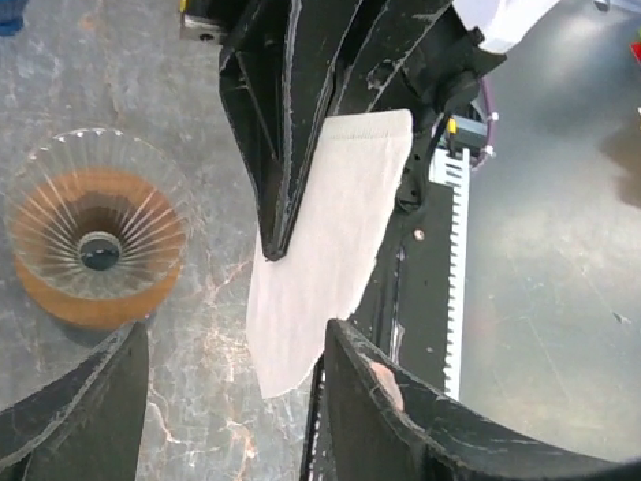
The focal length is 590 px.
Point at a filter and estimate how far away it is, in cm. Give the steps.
Location: (101, 216)
Edge pixels: (72, 324), (118, 131)
Span in the image = sqrt((118 - 72)^2 + (324 - 131)^2) = 198 px
Real span ≈ 11.0 cm
Depth = focal length * real span / span in the image = 590 * 11.0 / 198 = 32.8 cm
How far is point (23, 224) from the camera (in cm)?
31.8
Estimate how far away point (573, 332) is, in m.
0.570
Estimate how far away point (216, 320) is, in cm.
50.0
